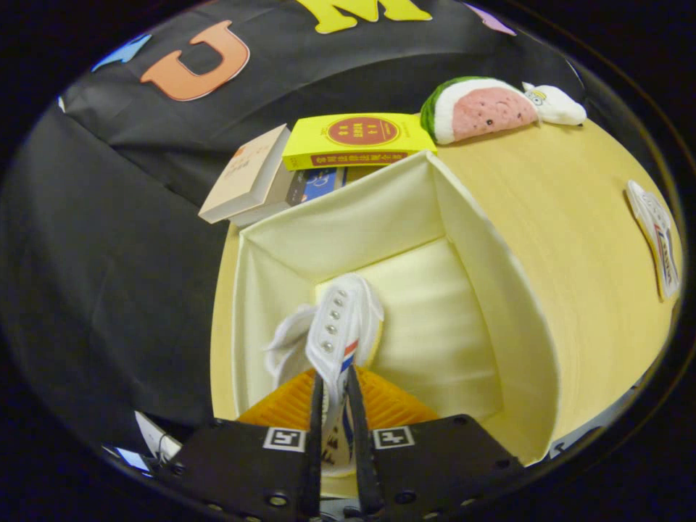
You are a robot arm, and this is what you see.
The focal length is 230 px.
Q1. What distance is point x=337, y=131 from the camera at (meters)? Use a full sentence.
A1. The distance between the lens and point x=337, y=131 is 0.370 m.

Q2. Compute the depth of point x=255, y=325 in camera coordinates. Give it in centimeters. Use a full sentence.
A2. Measured from the camera, point x=255, y=325 is 19.3 cm away.

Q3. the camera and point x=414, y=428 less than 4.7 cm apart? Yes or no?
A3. No.

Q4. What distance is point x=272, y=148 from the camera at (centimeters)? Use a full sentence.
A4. The camera is separated from point x=272, y=148 by 39.8 cm.

